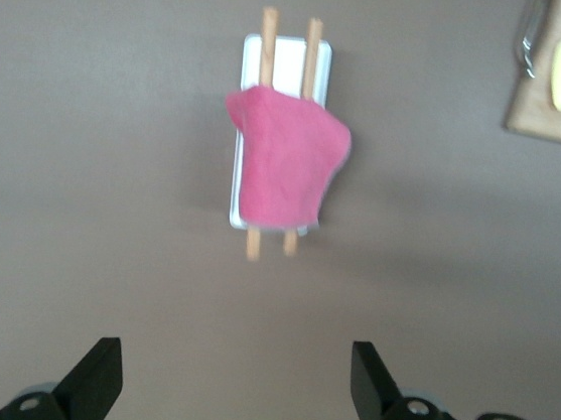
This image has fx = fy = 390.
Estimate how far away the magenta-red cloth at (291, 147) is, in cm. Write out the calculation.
Actual span: about 13.9 cm
Edge pixels: (285, 94), (301, 225)
Span in pixels = sqrt((301 - 285)^2 + (225 - 94)^2) = 132 px
Depth = focal length * actual span / span in pixels = 390 * 13.9 / 132 = 41.1 cm
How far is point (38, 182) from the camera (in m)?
0.538
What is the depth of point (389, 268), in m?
0.538
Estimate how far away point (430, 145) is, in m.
0.501
